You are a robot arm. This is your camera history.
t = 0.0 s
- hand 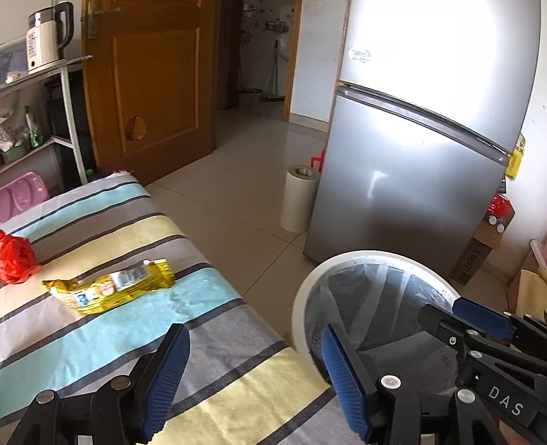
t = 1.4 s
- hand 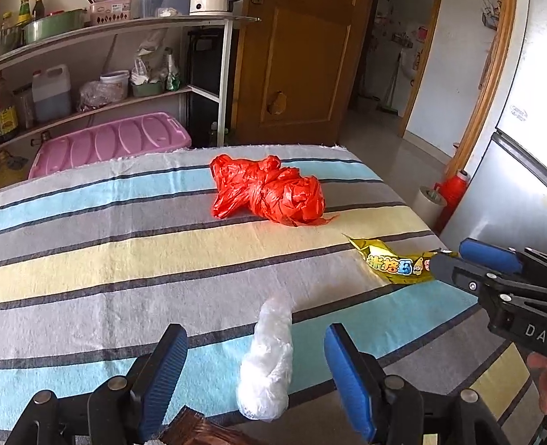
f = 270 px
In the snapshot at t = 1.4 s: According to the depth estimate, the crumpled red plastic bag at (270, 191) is 0.21 meters from the camera.
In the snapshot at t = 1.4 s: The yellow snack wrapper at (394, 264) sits 0.20 meters from the camera.
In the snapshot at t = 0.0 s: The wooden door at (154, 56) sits 1.01 meters from the camera.
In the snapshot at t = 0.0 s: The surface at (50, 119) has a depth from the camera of 0.87 meters.
